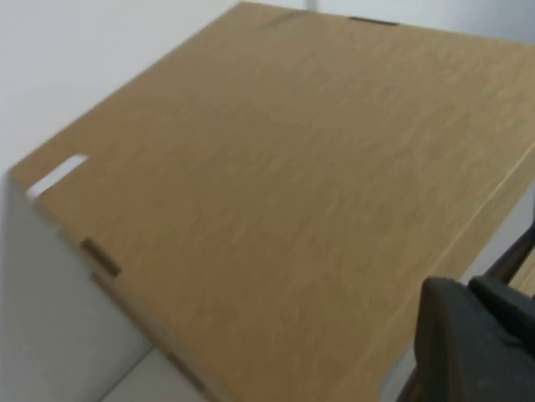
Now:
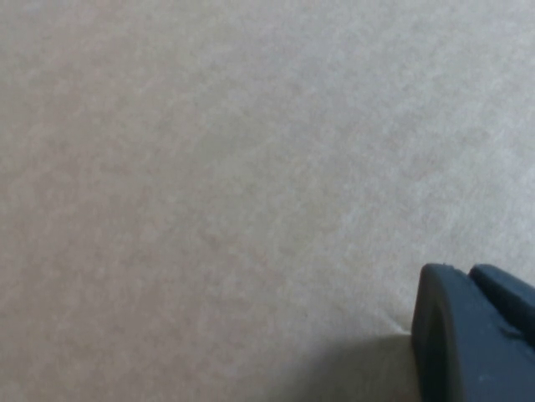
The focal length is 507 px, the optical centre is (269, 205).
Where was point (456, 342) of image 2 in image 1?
on the gripper
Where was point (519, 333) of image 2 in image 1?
on the gripper
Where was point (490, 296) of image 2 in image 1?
on the gripper
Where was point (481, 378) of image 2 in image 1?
on the gripper
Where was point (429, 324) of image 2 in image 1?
on the gripper
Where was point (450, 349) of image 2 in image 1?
on the gripper
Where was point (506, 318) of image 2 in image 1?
on the gripper
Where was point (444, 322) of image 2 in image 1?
on the gripper
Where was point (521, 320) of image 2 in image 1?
on the gripper
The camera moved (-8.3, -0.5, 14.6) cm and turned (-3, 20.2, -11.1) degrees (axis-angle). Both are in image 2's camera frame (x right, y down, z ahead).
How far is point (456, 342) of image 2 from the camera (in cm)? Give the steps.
Match in image 1: it moves with the camera, so can't triangulate
Depth ≈ 8.6 cm
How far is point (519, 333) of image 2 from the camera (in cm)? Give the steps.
Match in image 1: it moves with the camera, so can't triangulate
Depth ≈ 9.1 cm
